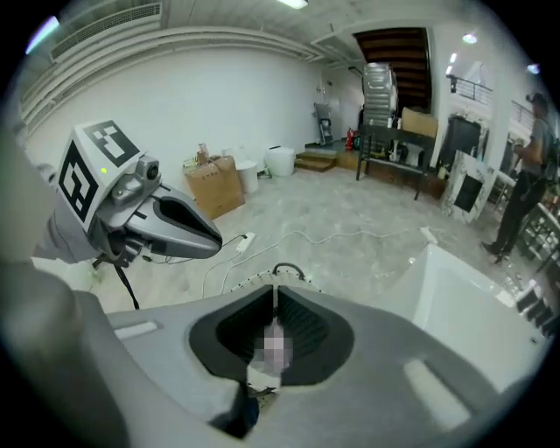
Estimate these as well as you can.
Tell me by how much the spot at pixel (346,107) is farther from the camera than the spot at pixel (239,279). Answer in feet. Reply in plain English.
Around 7.6 feet, I think.

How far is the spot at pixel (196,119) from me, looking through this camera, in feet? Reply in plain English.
Its depth is about 4.9 feet.

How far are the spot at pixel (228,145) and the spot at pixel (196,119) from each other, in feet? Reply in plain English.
Estimated: 2.2 feet.

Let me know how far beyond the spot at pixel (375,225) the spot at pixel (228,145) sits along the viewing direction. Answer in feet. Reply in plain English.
2.8 feet, approximately.

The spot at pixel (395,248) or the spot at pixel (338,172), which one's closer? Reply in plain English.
the spot at pixel (395,248)

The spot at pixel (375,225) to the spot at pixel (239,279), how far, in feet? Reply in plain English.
About 4.4 feet.

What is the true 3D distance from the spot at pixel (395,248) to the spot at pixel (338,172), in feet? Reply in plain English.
~6.0 feet

